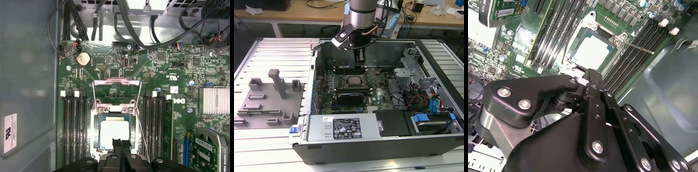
Question: please estimate depth for the spot at (184, 90)
Answer: 0.247 meters

Question: I'd like the distance from the camera to the black-framed socket at (94, 137).
Answer: 0.237 meters

Question: what is the distance from camera to the spot at (53, 17) minus the distance to the spot at (27, 53)
Answer: 0.066 meters

Question: I need to know if the cpu at (113, 133) is closer than 0.6 meters to the camera. Write 1 for yes and 0 for no.
Answer: 1

Question: Calculate the distance from the black-framed socket at (94, 137) to the cpu at (113, 133).
Answer: 0.032 meters

Question: Give me the direct distance from the spot at (39, 33) to the spot at (26, 95).
Answer: 0.078 meters

Question: distance from the spot at (53, 147) to the spot at (53, 17)?
Answer: 0.196 meters

